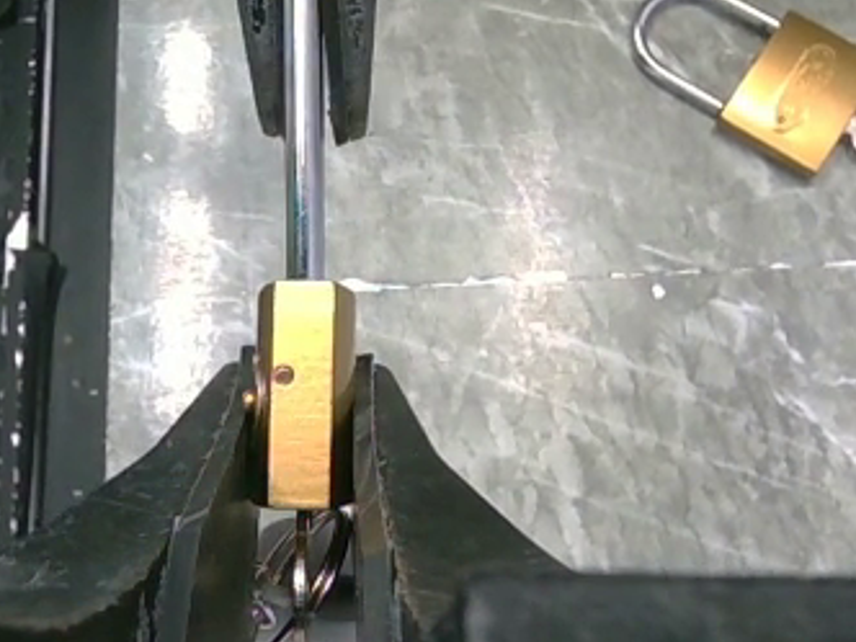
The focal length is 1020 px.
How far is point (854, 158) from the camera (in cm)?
47.1
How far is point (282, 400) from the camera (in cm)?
11.9
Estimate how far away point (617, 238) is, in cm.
47.0
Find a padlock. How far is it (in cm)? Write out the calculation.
Location: (797, 101)
Opposite edges: (644, 8), (852, 121)
Span in pixels = sqrt((852 - 644)^2 + (121 - 8)^2) = 237 px
Real span: about 11.0 cm
Depth = focal length * real span / span in pixels = 1020 * 11.0 / 237 = 47.3 cm
